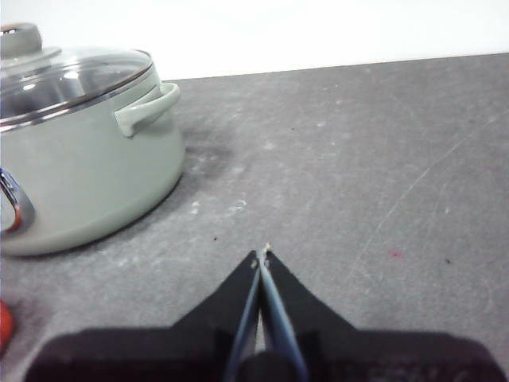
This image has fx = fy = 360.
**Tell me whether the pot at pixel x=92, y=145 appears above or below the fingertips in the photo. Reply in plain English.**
In the photo, the pot at pixel x=92, y=145 is above the fingertips.

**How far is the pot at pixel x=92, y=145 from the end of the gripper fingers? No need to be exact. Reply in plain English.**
The pot lies roughly 23 cm from the fingertips.

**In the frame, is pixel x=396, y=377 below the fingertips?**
Yes.

